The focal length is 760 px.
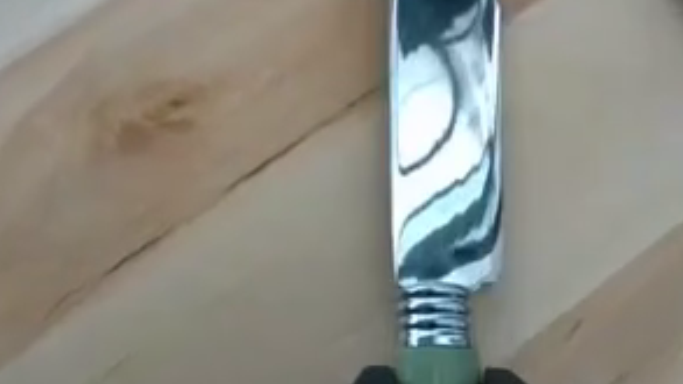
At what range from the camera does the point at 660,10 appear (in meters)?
0.11

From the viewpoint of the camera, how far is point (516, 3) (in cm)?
11.1

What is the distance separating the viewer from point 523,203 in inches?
4.02

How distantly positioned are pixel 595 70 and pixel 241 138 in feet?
0.17

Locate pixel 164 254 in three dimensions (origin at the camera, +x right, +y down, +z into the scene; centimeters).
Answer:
(-2.4, 0.9, 10.3)

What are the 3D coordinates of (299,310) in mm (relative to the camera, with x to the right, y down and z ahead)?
(-5, 16, 100)

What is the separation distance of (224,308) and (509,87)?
0.164 ft

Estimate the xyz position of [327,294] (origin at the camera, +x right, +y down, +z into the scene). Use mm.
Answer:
(-2, 14, 100)

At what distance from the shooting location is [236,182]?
10.6cm

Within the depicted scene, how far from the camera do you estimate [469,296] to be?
3.74 inches

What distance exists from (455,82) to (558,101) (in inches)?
0.62

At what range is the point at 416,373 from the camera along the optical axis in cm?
9.2

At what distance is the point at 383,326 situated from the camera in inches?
3.87

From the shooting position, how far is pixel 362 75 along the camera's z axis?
0.359 ft

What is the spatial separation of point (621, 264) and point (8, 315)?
0.271 ft

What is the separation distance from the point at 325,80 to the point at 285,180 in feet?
0.05

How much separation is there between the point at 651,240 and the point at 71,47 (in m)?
0.09

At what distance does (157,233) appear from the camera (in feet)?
0.34
